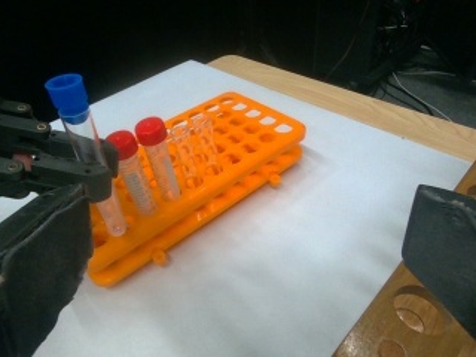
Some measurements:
To push the red cap @ (152, 133) closer to the blue-capped tube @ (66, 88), which way in the camera image should the gripper shove it, right or left?

Left.

Packing a shelf left to right in the order shown in the photo, does the red cap @ (152, 133) go in before or after the blue-capped tube?

After.

